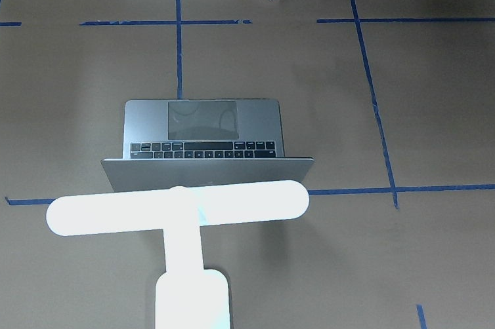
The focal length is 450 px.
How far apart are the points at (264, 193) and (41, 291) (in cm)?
47.7
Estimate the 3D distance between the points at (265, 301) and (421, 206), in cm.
34.7
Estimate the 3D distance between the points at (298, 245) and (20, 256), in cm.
48.4
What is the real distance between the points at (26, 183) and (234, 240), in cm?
39.7
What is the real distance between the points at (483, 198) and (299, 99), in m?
0.394
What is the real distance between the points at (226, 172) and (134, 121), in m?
0.292
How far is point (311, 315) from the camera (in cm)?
75.8
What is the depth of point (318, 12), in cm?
102.7
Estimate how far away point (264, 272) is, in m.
0.784
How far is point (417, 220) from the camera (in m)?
0.841
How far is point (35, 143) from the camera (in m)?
0.866
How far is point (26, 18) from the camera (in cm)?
97.9
